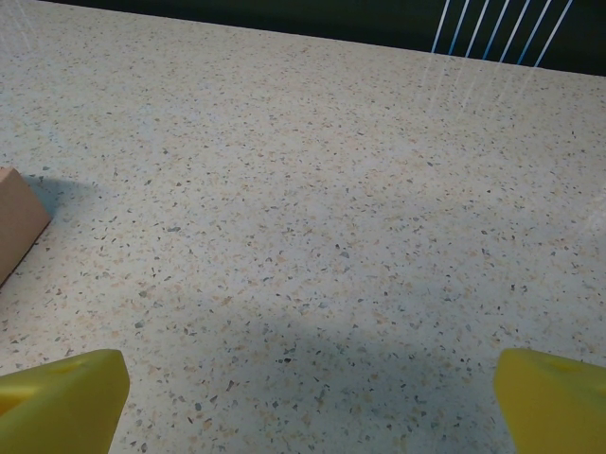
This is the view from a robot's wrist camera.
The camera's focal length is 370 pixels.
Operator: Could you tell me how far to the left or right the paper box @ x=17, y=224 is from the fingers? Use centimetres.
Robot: Roughly 15.3 centimetres left.
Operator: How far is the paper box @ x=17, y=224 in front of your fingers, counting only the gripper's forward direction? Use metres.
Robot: Around 0.106 metres forward.
